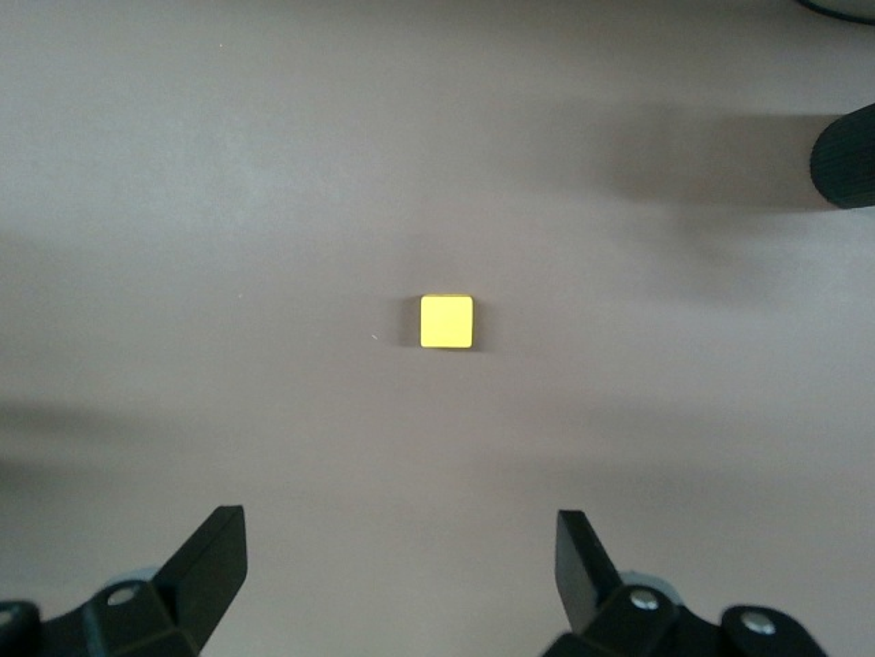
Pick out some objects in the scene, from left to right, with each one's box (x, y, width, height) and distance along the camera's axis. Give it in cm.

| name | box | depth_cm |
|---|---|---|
| yellow cube | [421, 294, 52, 55] | 51.6 |
| dark green cylinder | [811, 105, 64, 103] | 49.1 |

